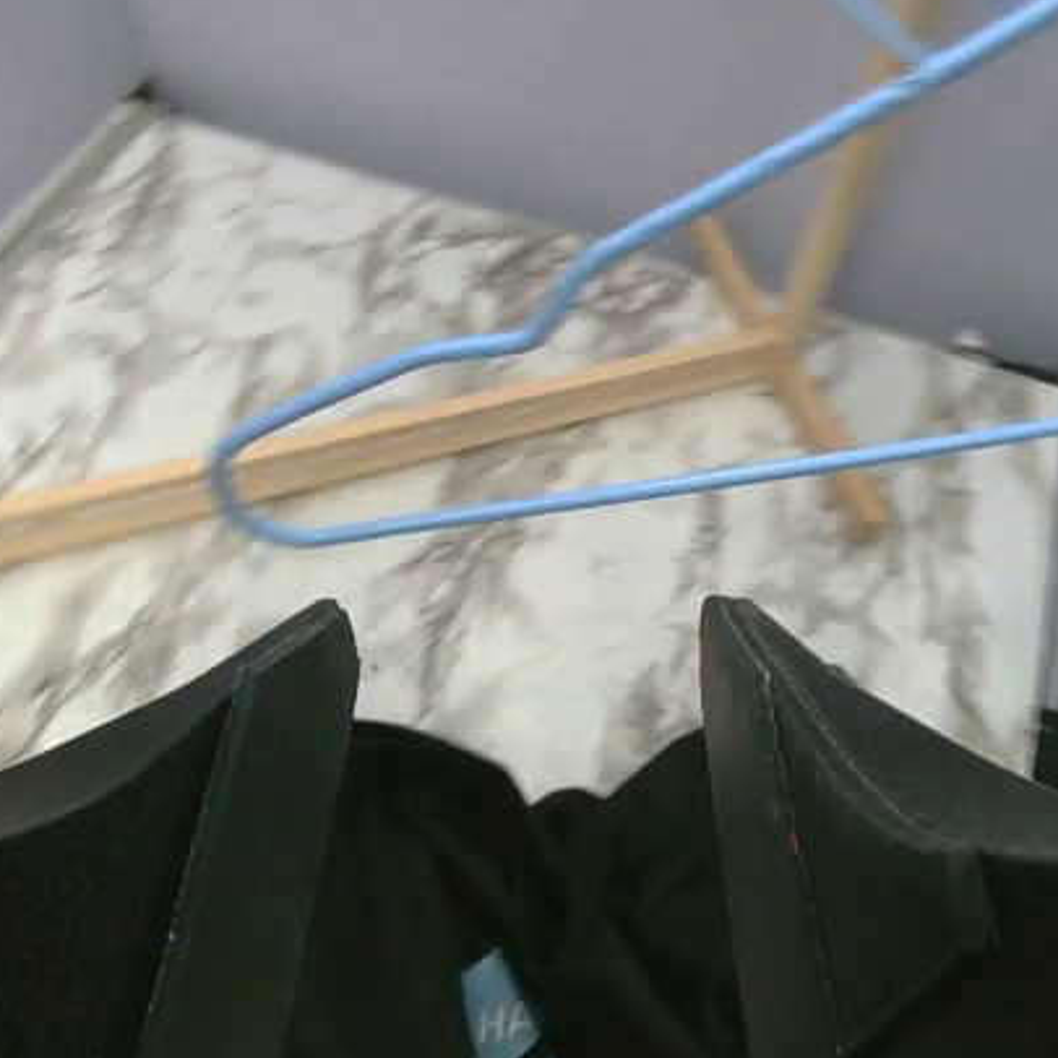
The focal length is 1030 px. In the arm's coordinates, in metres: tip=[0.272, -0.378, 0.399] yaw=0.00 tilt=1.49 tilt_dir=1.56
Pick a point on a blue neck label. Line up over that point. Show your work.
Blue neck label: at (501, 1028)
Spot straight below the gripper: (502, 997)
Offset right in the image ≈ -0.001 m
Offset up in the image ≈ -0.011 m
Image right, in the arm's axes = (cos(yaw), sin(yaw)) = (cos(0.00), sin(0.00)) = (1.000, 0.000)
Image up, in the arm's axes = (-sin(yaw), cos(yaw)) = (0.000, 1.000)
Move = offset right × image right + offset up × image up = -0.001 × (1.000, 0.000) + (-0.011) × (0.000, 1.000) = (-0.001, -0.011) m
Target = tip + move = (0.272, -0.378) + (-0.001, -0.011) = (0.271, -0.389) m
Distance to move = √((-0.001)² + (-0.011)²) = 0.011 m
Already lined up (within 0.02 m)? 0.011 < 0.02, so yes
